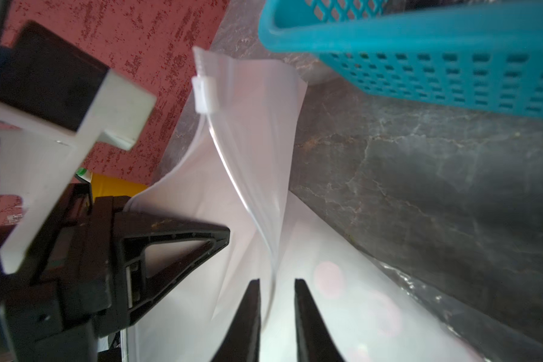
### left or right of the jaws: the teal basket near (465, 39)
(a) right
(b) left
a

### by how far is the teal basket near (465, 39) above or below the gripper axis in the wrist cam image
(a) 10cm up
(b) 10cm down
a

